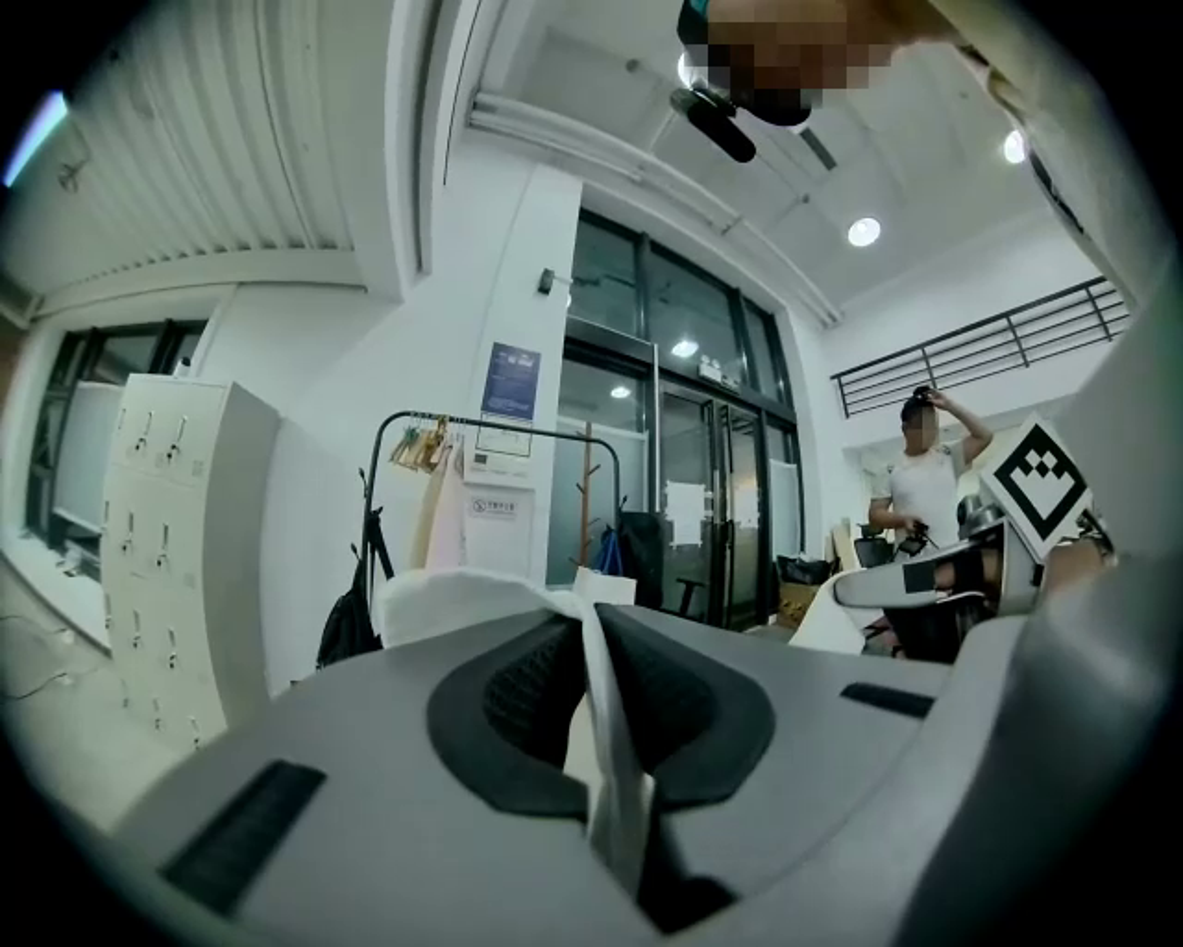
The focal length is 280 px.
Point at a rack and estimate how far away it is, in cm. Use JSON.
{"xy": [400, 415], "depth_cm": 98.8}
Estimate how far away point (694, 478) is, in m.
2.550
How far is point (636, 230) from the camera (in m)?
2.824
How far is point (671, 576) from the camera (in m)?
2.274
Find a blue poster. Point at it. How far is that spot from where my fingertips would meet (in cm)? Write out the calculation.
Where the fingertips would meet: at (607, 594), depth ≈ 11.0 cm
Blue poster: at (511, 383), depth ≈ 157.0 cm
Forward = object depth − fingertip depth = 157.0 − 11.0 = 146.0 cm
Right of the fingertips ≈ -46.1 cm
Down from the fingertips ≈ -53.4 cm
Distance = √(forward² + right² + down²) = √(146.0² + (-46.1)² + (-53.4)²) = 162.2 cm
